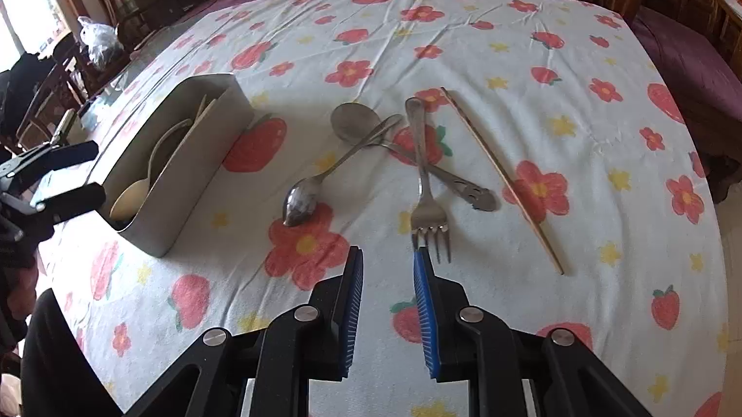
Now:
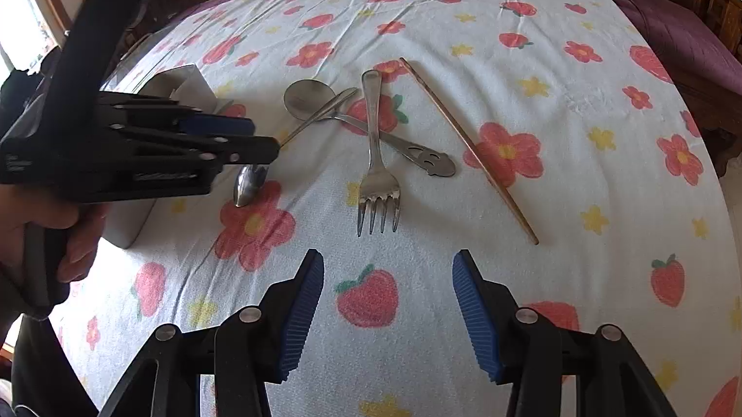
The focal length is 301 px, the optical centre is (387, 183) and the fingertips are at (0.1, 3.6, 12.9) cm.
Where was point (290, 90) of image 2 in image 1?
[337, 113]
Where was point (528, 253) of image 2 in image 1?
[554, 282]
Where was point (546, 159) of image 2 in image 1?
[572, 197]
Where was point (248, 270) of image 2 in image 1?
[302, 289]
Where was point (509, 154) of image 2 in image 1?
[541, 192]
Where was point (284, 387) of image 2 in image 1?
[341, 396]
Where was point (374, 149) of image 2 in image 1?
[424, 181]
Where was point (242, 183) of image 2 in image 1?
[292, 203]
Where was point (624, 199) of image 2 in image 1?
[635, 235]
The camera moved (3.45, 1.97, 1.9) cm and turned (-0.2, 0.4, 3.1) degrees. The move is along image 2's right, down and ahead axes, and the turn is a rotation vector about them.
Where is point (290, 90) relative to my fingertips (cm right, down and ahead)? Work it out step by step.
In image 1: (337, 113)
Lens distortion: too large to triangulate
Depth ~ 24.9 cm
Right of the camera ~ -8.7 cm
Down from the camera ~ -8.3 cm
Offset = (right, down, depth) - fingertips = (-8.7, -8.3, 24.9) - (0.1, 3.6, 12.9) = (-8.8, -11.9, 12.0) cm
Would closing now pinch that exact spot? no
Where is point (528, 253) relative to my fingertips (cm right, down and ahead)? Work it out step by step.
In image 1: (554, 282)
Lens distortion: too large to triangulate
Depth ~ 15.3 cm
Right of the camera ~ 7.9 cm
Down from the camera ~ 4.0 cm
Offset = (right, down, depth) - fingertips = (7.9, 4.0, 15.3) - (0.1, 3.6, 12.9) = (7.8, 0.4, 2.4) cm
Would closing now pinch that exact spot? no
